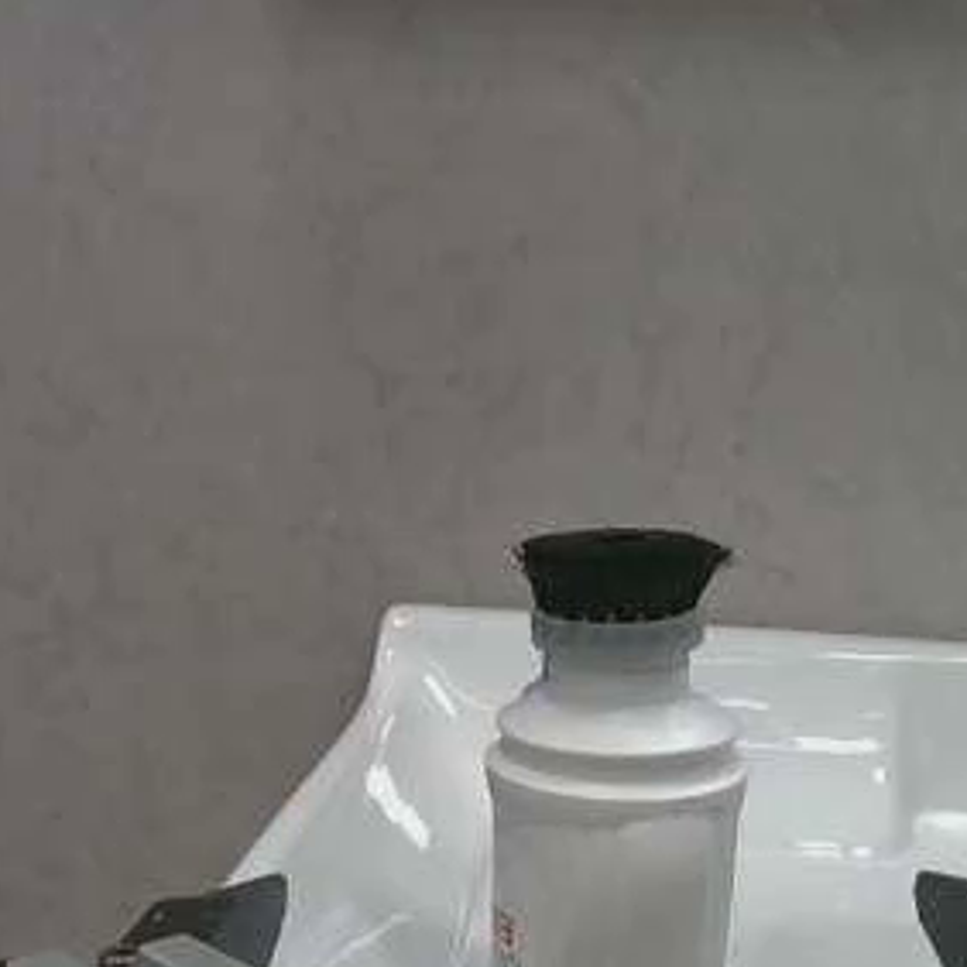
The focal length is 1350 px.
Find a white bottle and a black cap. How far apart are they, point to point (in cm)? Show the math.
White bottle: at (615, 762), depth ≈ 19.4 cm
Black cap: at (601, 574), depth ≈ 19.7 cm
Gap in the image plane ≈ 2.7 cm
Depth gap = 19.7 - 19.4 = 0.3 cm
Straight-line distance = √(gap in the image plane² + depth gap²) = √(2.7² + 0.3²) = 2.7 cm
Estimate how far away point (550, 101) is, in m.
0.552
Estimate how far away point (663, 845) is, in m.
0.197
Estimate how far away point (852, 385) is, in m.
0.564
